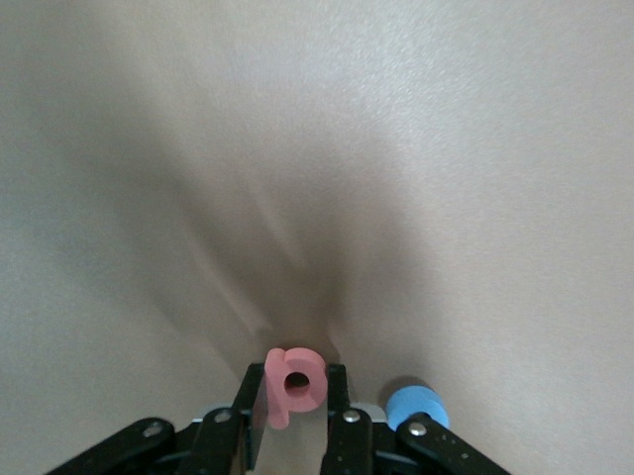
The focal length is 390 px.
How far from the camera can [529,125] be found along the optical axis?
0.435ft

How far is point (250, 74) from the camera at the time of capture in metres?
0.133

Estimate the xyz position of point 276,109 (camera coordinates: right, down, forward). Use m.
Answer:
(-0.015, -0.047, 0.135)

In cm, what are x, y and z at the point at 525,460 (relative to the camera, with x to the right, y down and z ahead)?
(9.0, 9.6, 16.7)

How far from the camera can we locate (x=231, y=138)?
0.138 meters

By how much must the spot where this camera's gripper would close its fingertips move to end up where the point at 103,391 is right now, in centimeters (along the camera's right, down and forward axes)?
(-8.5, 0.4, 0.3)

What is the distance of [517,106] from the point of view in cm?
13.1

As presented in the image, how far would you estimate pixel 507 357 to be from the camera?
15.5 cm

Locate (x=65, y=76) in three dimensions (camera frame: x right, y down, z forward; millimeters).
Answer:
(-90, -59, 135)

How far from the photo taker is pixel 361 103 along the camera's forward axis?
0.438ft

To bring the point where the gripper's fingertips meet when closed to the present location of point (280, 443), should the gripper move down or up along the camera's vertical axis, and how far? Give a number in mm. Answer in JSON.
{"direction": "down", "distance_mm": 28}

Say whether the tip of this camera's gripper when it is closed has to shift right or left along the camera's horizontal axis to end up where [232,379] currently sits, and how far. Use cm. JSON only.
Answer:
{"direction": "left", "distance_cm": 2.7}

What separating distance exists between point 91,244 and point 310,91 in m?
0.104

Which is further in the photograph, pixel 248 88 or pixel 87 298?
pixel 87 298

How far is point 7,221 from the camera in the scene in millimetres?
150

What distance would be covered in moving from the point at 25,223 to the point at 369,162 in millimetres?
136

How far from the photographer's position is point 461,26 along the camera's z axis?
126 millimetres

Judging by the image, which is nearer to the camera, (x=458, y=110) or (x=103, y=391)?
(x=458, y=110)

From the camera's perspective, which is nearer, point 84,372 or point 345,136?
point 345,136

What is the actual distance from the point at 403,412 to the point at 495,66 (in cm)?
13.4

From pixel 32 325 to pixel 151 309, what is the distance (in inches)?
2.10

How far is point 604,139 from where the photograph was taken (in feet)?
0.435

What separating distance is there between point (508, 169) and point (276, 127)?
0.277ft

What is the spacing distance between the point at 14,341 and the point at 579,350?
0.235 meters

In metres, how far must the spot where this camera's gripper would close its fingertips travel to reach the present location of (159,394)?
0.060
